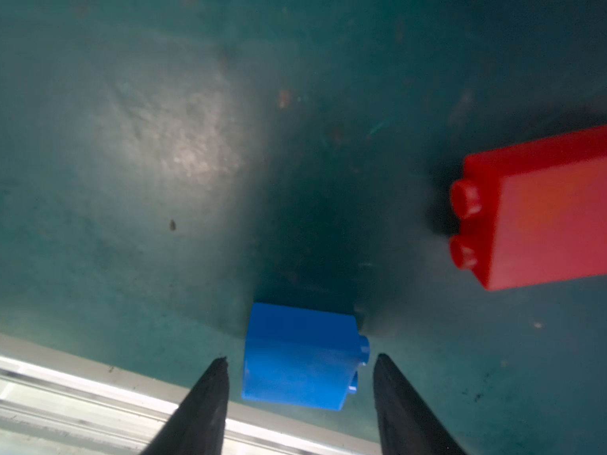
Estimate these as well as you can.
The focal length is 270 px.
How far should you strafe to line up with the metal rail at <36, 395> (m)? Left by 0.126m
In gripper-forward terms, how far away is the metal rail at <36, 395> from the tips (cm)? 1.9cm
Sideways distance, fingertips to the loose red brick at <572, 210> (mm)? Right by 69mm
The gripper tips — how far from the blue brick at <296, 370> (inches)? 0.2in
